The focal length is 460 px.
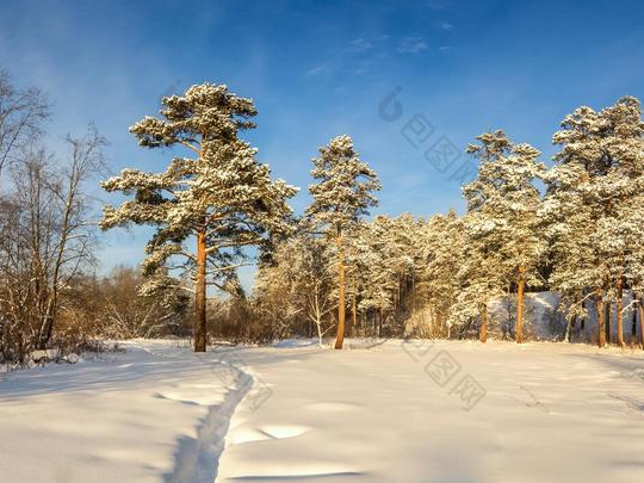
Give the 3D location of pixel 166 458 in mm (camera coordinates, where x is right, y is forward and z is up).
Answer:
(-1274, 3741, -1775)

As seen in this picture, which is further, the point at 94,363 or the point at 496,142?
the point at 496,142

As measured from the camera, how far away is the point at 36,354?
33.5ft

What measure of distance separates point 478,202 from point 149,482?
31.5 meters

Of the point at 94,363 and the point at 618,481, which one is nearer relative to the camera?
the point at 618,481

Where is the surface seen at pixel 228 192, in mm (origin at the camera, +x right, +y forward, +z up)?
(-3337, 16309, 1741)

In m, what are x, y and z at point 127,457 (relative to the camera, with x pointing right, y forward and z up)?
(-1.54, 3.61, -1.71)

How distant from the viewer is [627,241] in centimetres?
2425

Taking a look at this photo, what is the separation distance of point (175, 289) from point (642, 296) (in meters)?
24.7

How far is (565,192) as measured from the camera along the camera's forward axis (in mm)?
27814

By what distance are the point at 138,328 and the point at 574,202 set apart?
29.7 meters

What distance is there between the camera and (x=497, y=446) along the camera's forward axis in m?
4.30

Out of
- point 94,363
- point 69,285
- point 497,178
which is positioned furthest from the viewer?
point 497,178

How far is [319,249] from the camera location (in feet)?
124

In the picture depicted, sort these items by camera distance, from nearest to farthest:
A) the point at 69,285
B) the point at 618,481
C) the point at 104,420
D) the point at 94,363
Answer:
1. the point at 618,481
2. the point at 104,420
3. the point at 94,363
4. the point at 69,285

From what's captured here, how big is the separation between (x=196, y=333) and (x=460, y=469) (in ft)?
50.8

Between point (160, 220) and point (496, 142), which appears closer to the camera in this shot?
point (160, 220)

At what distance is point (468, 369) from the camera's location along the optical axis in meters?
13.8

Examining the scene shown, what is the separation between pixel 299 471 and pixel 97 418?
2290mm

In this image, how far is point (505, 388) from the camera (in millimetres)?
9133

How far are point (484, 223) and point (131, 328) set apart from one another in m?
24.9

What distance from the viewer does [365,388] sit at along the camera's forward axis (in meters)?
8.20

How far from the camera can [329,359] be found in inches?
625
